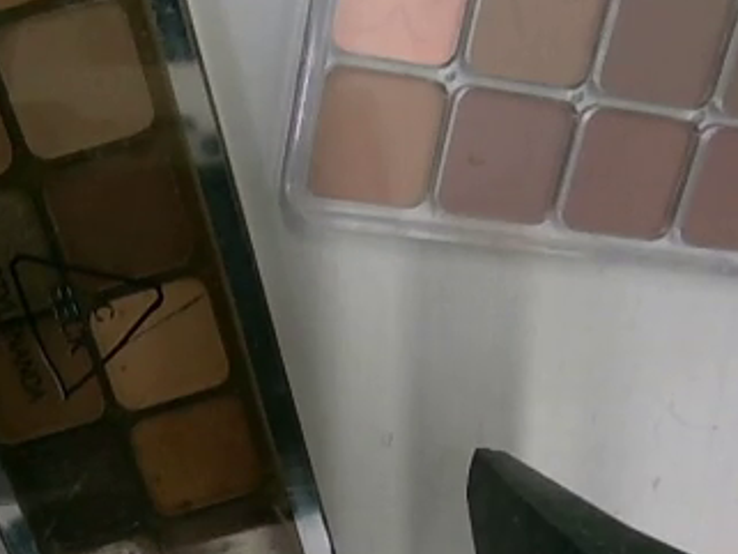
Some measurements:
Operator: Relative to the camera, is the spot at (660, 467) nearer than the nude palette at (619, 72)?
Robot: no
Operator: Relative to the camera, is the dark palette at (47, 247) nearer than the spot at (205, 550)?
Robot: yes
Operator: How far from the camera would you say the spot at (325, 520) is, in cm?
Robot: Somewhere near 16 centimeters.
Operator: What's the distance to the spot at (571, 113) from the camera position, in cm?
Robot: Roughly 15 centimeters from the viewpoint.
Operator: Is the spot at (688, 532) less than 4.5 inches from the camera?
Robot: no
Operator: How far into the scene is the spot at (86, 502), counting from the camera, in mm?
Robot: Estimated at 143 millimeters.
